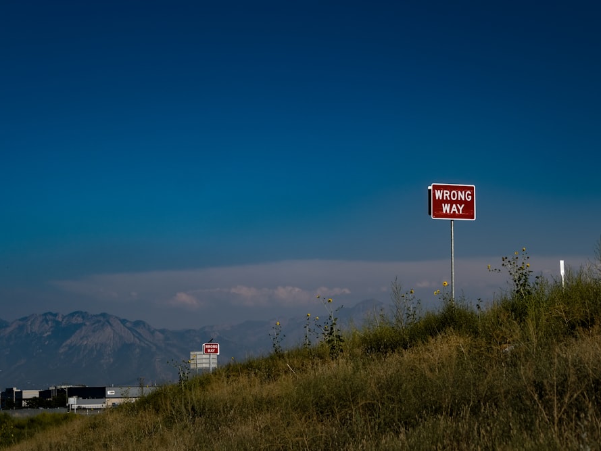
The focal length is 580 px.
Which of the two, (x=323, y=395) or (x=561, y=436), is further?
(x=323, y=395)

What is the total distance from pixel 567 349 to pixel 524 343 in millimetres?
1378

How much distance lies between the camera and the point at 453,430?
6526 millimetres

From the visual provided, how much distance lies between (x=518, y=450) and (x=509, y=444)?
7.9 inches

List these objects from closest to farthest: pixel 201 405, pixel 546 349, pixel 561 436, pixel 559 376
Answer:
pixel 561 436, pixel 559 376, pixel 546 349, pixel 201 405

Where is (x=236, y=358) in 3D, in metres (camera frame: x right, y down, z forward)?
(-1.94, 4.02, 17.63)

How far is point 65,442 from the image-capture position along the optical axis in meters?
12.6

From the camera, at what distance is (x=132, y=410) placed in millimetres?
15138

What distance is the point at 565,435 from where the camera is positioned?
17.6 feet

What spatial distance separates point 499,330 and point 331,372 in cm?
335

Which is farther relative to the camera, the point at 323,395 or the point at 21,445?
the point at 21,445

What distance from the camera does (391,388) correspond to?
357 inches

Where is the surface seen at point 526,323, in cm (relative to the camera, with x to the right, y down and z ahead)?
(422, 183, 1082)

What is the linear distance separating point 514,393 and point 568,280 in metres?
5.91

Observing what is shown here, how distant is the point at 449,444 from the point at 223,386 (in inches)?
331

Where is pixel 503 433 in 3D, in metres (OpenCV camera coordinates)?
(2.16, 2.22, 6.16)

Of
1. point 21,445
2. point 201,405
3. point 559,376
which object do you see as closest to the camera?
point 559,376

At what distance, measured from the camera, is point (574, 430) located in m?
5.90

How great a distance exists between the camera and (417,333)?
12965mm

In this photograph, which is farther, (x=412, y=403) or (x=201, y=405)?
(x=201, y=405)

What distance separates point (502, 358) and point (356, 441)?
3557 millimetres

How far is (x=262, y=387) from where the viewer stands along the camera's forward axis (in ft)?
39.5

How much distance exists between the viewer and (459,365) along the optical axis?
9.47m
